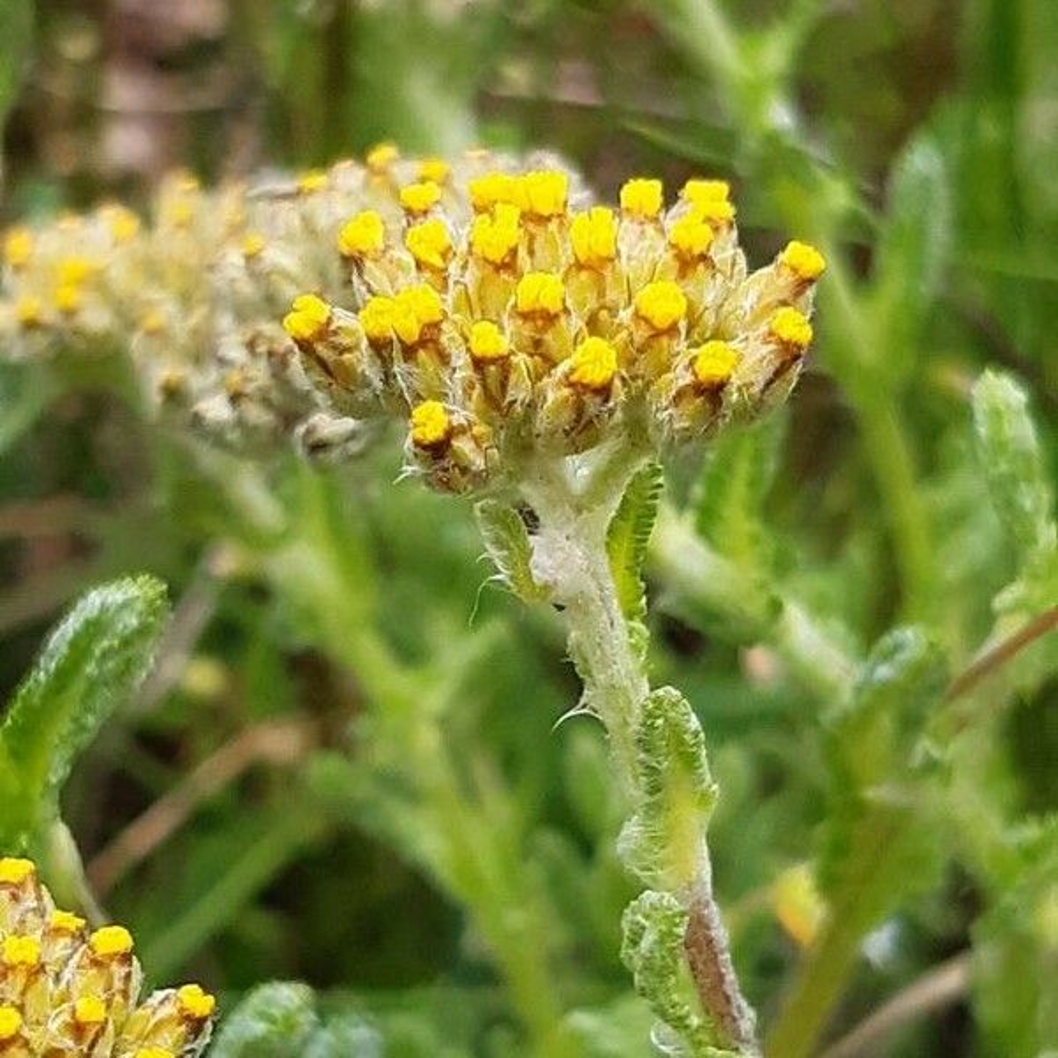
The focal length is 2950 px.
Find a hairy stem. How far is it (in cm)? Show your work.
Position in the image: (626, 695)
Edge pixels: (558, 468), (743, 1050)
Apparent size = √((743 - 558)² + (1050 - 468)²) = 611 px
True size ≈ 2.9 cm
Distance = focal length × true size / apparent size = 2950 × 2.9 / 611 = 14.0 cm
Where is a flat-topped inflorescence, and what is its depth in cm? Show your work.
Position in the image: (554, 323)
Edge pixels: (290, 334), (808, 307)
Apparent size = √((808 - 290)² + (334 - 307)²) = 519 px
True size ≈ 2.5 cm
Distance = focal length × true size / apparent size = 2950 × 2.5 / 519 = 14.2 cm
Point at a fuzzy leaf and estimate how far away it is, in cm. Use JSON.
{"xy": [669, 794], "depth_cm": 14.0}
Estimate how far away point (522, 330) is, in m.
0.138
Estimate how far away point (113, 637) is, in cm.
15.1
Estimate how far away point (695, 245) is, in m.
0.141
